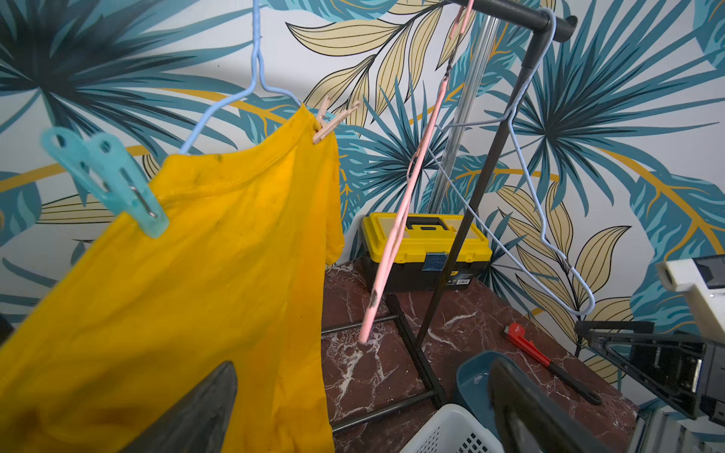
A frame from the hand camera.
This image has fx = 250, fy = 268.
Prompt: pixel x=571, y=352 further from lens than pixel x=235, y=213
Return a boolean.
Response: True

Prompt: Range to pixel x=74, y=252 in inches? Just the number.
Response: 17.1

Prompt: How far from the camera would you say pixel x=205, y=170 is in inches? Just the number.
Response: 6.0

